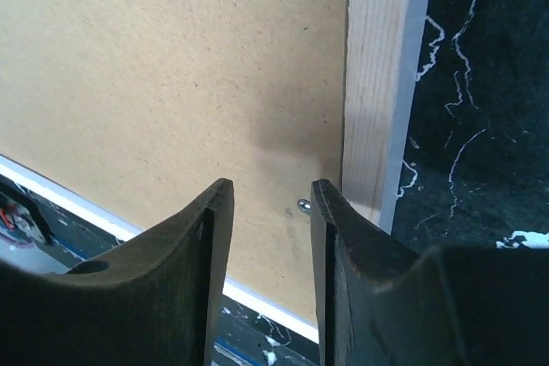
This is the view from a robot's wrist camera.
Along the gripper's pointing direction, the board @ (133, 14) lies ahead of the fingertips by 2.4 inches.
